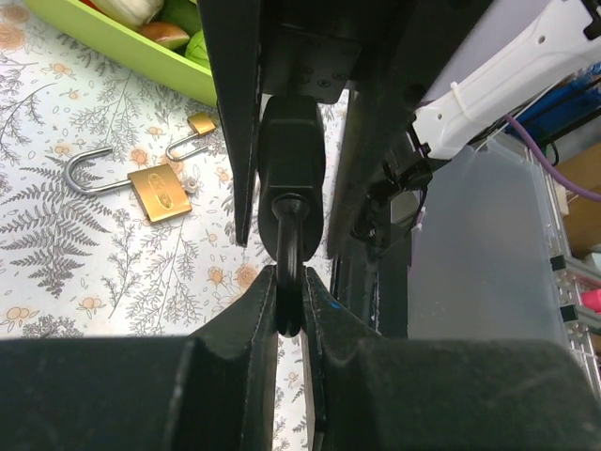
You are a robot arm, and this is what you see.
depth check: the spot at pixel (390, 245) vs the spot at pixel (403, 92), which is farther The spot at pixel (390, 245).
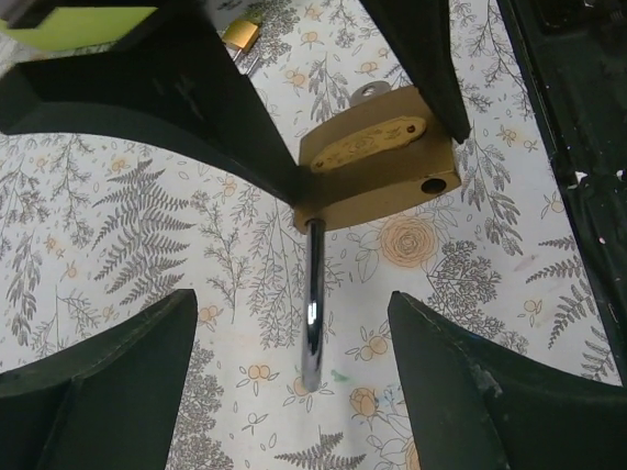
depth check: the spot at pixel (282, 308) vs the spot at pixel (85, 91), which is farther The spot at pixel (282, 308).
